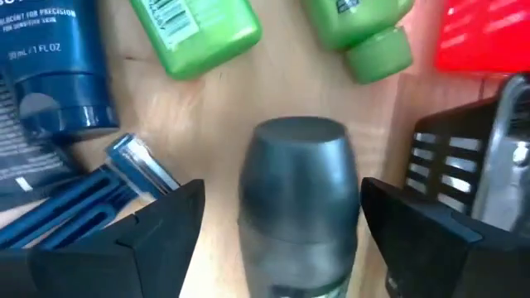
the dark blue tube near column 50, row 74 lateral displacement from the jaws (mm) = 81 to the left
required lateral move for the blue razor near column 74, row 206 = left
EE-frame vertical error the dark blue tube near column 50, row 74 (mm) = 48 up
required vertical gripper shift to the blue razor near column 74, row 206, wrist frame (mm) = 2 down
the grey tapered tube near column 299, row 190 distance (gripper tips) (mm) = 32
depth reading for the blue razor near column 74, row 206 (mm) = 105
